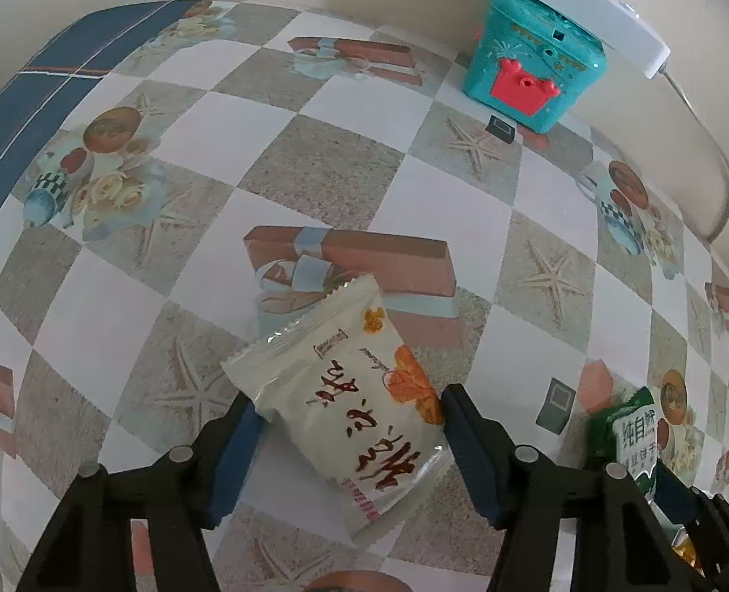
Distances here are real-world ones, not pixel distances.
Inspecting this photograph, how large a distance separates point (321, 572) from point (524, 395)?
121mm

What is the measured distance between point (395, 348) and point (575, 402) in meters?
0.108

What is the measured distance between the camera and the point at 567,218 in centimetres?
17.5

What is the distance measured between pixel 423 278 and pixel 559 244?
0.092m

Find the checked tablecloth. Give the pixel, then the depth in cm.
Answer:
[298,160], 15.6 cm

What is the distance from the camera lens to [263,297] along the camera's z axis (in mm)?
134

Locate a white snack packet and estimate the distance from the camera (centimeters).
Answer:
[352,403], 10.8 centimeters

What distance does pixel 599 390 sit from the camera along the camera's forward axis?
0.475ft

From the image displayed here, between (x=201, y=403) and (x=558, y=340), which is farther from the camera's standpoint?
(x=558, y=340)

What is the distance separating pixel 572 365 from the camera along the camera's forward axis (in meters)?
0.146

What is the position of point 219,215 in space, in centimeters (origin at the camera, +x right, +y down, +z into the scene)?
(-6.7, -3.8, 14.1)

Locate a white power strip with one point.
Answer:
[584, 14]

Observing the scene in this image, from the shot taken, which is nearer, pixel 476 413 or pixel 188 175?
pixel 476 413

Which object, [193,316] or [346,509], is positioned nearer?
[346,509]

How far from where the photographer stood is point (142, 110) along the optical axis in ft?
0.507

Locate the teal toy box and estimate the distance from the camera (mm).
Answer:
(535, 74), 150 mm

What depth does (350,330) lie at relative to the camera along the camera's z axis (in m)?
0.118

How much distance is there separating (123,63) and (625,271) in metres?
0.414

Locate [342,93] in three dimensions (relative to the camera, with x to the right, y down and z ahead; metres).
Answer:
(-0.013, -0.126, 0.177)

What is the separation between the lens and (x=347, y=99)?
176 mm

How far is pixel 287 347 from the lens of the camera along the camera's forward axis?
11.2 cm
